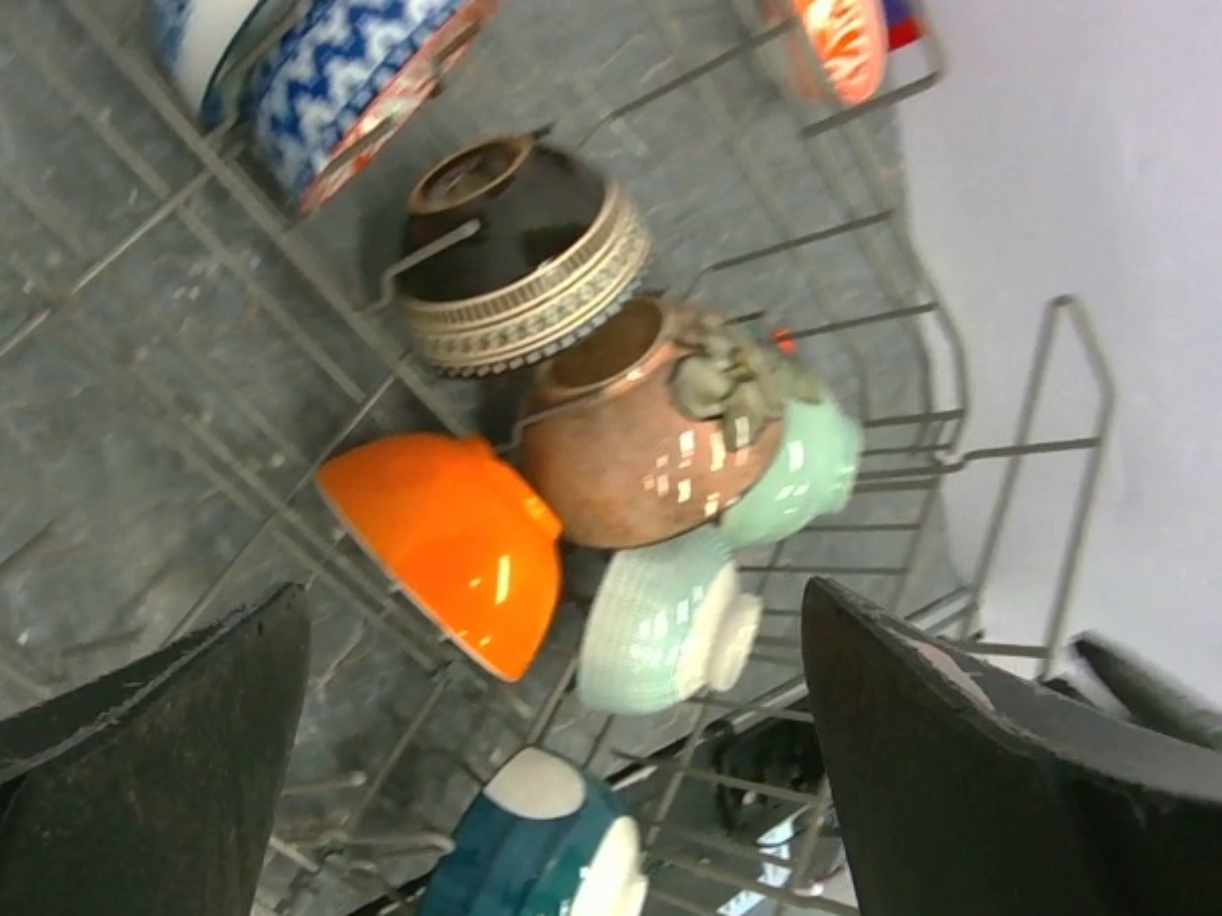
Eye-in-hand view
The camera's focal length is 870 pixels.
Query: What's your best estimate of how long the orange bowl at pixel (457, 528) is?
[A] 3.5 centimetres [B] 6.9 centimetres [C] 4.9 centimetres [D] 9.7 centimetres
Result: D
